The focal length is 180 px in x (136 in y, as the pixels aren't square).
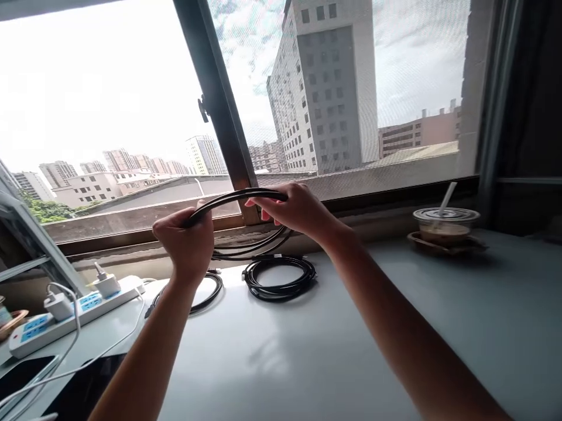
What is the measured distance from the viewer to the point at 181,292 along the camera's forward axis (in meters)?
0.170

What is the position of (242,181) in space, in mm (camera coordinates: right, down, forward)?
(-105, -105, 488)

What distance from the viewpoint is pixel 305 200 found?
0.695 ft

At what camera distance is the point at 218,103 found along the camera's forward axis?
427 millimetres

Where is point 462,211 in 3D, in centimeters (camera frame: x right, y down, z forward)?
(37.5, 0.2, 45.6)

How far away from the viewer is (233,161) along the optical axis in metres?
0.470

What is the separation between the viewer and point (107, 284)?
1.210 ft

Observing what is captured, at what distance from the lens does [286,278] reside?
17.49 inches

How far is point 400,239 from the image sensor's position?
0.522 meters

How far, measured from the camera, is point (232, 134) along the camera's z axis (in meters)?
0.456

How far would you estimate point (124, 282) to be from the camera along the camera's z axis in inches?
16.96
